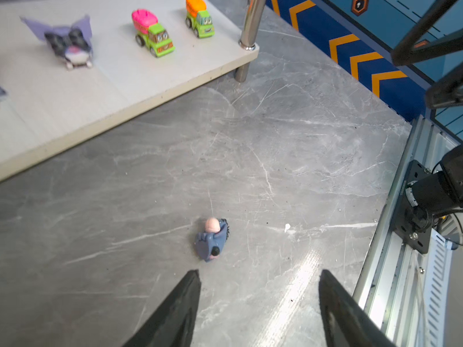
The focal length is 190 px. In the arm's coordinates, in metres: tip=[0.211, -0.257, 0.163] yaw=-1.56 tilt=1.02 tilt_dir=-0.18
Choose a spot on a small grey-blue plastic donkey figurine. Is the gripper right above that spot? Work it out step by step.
Small grey-blue plastic donkey figurine: at (211, 241)
Spot straight below the gripper: (216, 287)
Gap right in the picture ≈ -0.013 m
Gap up in the picture ≈ 0.041 m
Picture right, in the arm's axes = (cos(yaw), sin(yaw)) = (cos(-1.56), sin(-1.56)) = (0.011, -1.000)
Picture up, in the arm's axes = (-sin(yaw), cos(yaw)) = (1.000, 0.011)
Move = gap right × picture right + gap up × picture up = -0.013 × (0.011, -1.000) + 0.041 × (1.000, 0.011) = (0.041, 0.013) m
New position = tip + move = (0.211, -0.257) + (0.041, 0.013) = (0.252, -0.244) m
Distance to move = √(0.041² + 0.013²) = 0.043 m
Lined up (within 0.02 m)? 0.043 ≥ 0.02, so no
